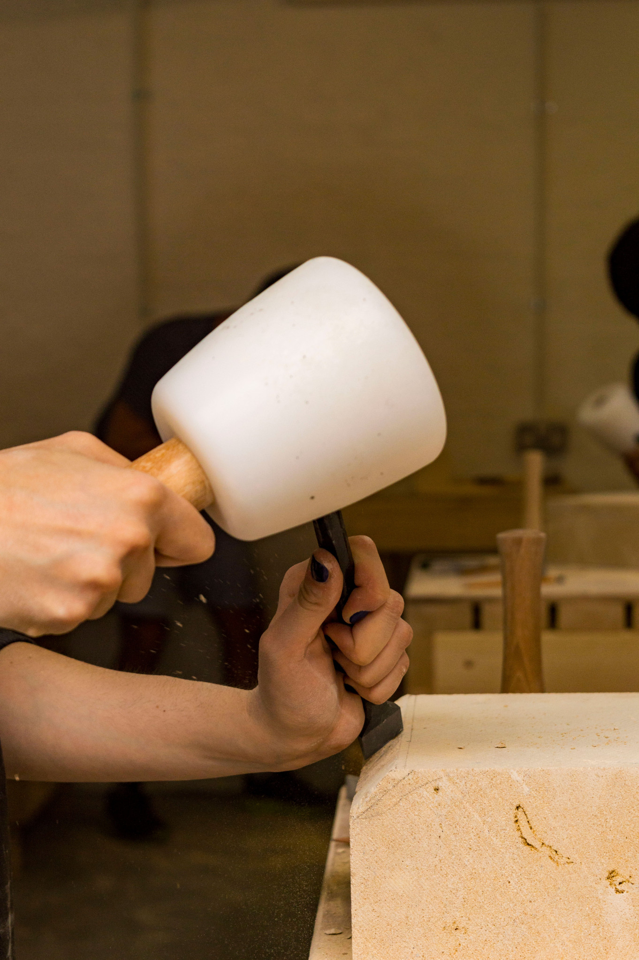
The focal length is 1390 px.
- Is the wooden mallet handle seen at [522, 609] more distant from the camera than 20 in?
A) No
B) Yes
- B
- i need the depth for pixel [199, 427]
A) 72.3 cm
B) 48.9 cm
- A
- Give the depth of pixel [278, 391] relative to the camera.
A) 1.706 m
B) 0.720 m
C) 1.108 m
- B
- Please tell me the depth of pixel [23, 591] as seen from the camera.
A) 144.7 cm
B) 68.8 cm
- B
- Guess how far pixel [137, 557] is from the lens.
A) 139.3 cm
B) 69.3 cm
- B
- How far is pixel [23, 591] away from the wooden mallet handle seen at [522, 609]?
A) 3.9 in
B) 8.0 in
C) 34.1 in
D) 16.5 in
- D
